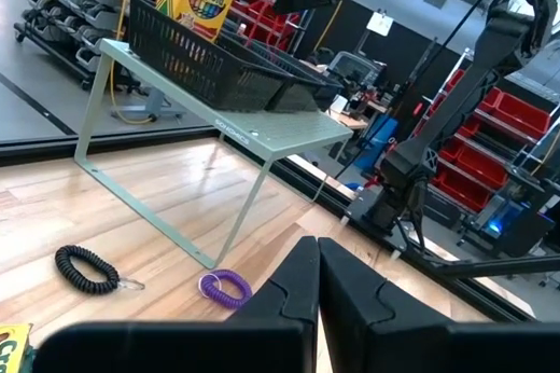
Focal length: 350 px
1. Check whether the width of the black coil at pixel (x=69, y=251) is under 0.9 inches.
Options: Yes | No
No
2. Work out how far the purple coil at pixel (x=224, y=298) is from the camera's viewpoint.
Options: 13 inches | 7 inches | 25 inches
13 inches
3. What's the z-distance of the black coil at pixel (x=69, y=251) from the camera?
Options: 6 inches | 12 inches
12 inches
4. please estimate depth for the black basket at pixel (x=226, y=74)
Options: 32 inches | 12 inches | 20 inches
12 inches
